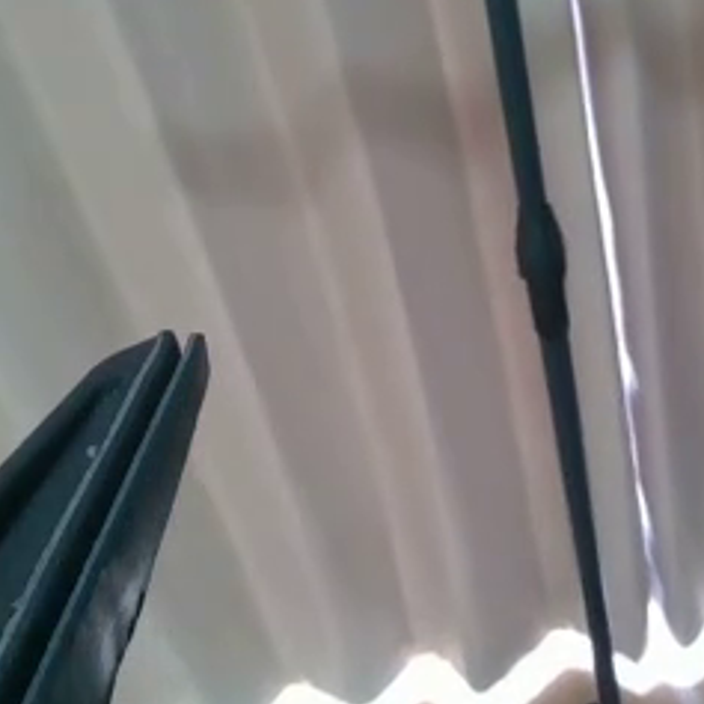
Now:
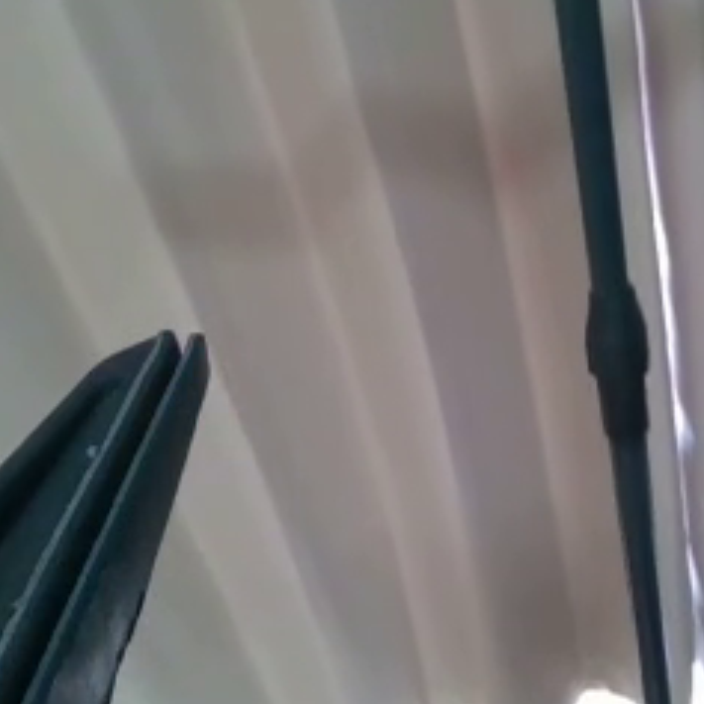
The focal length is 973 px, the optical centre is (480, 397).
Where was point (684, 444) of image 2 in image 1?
[631, 389]
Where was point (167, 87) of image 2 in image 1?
[187, 63]
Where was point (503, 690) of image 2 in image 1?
[476, 622]
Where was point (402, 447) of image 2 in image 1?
[384, 387]
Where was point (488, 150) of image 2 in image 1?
[455, 121]
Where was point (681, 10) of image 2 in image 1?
[614, 3]
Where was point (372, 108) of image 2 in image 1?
[357, 83]
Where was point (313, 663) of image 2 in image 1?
[305, 592]
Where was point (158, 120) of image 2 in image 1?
[179, 90]
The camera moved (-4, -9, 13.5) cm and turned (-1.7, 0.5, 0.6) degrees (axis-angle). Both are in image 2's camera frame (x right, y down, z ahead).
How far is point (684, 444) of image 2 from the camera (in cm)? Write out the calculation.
Match in image 1: (631, 389)
Lens distortion: small
Corrected for the turn = (631, 389) rotated by (1.7, -0.5, -0.6) degrees = (622, 359)
Shift in y = 359 − 444 = -85 px
Pixels from centre = 359 − 397 = -38 px
Depth = (focal length × move down − pixels from centre × move ahead) ÷ shift = (973 × (-9) − (-38) × 13.5) ÷ (-85) = (-8757 − (-513)) ÷ (-85) = -8244 ÷ (-85) = 97.0 cm
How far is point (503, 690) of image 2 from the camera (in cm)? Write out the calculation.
Match in image 1: (476, 622)
Lens distortion: small
Corrected for the turn = (476, 622) rotated by (1.7, -0.5, -0.6) degrees = (470, 592)
Shift in y = 592 − 690 = -98 px
Pixels from centre = 592 − 397 = 195 px
Depth = (focal length × move down − pixels from centre × move ahead) ÷ shift = (973 × (-9) − 195 × 13.5) ÷ (-98) = (-8757 − 2632.5) ÷ (-98) = -11389.5 ÷ (-98) = 116.2 cm
